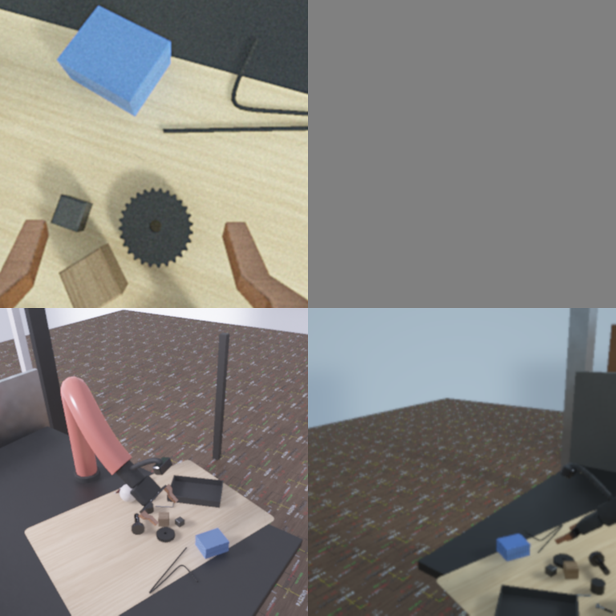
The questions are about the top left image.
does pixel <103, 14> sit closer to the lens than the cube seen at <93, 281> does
no
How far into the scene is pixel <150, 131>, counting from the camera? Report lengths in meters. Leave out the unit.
0.240
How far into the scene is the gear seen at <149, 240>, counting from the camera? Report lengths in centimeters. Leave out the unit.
21.4
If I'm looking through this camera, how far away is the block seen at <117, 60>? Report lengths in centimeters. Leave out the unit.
21.4
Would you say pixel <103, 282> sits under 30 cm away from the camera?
yes
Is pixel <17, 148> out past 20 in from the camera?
no
